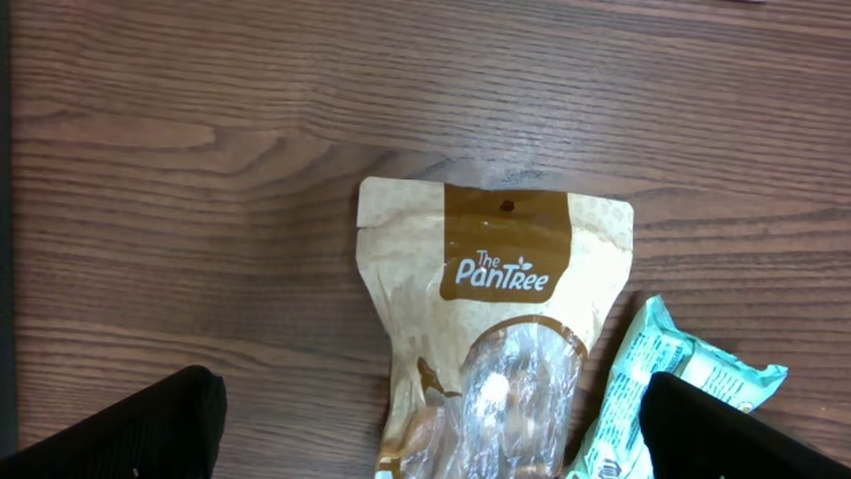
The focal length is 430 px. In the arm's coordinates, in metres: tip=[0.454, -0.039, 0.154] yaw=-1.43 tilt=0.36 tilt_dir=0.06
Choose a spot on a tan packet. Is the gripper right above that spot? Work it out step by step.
Tan packet: pixel (495, 266)
Spot straight below the gripper: (418, 286)
Error right in the image ≈ 0.039 m
Error up in the image ≈ 0.009 m
Image right, in the arm's axes = (cos(yaw), sin(yaw)) = (cos(-1.43), sin(-1.43)) = (0.140, -0.990)
Image up, in the arm's axes = (-sin(yaw), cos(yaw)) = (0.990, 0.140)
Move = error right × image right + error up × image up = 0.039 × (0.140, -0.990) + 0.009 × (0.990, 0.140) = (0.014, -0.037) m
New position = tip + move = (0.454, -0.039) + (0.014, -0.037) = (0.468, -0.076) m
Distance to move = √(0.014² + (-0.037)²) = 0.040 m
Lined up (within 0.02 m)? 0.040 ≥ 0.02, so no
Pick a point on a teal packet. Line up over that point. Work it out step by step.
Teal packet: pixel (660, 347)
Spot straight below the gripper: (418, 286)
Error right in the image ≈ 0.131 m
Error up in the image ≈ -0.037 m
Image right, in the arm's axes = (cos(yaw), sin(yaw)) = (cos(-1.43), sin(-1.43)) = (0.140, -0.990)
Image up, in the arm's axes = (-sin(yaw), cos(yaw)) = (0.990, 0.140)
Move = error right × image right + error up × image up = 0.131 × (0.140, -0.990) + (-0.037) × (0.990, 0.140) = (-0.018, -0.135) m
New position = tip + move = (0.454, -0.039) + (-0.018, -0.135) = (0.436, -0.174) m
Distance to move = √((-0.018)² + (-0.135)²) = 0.136 m
Lined up before moving (within 0.02 m)? 0.136 ≥ 0.02, so no
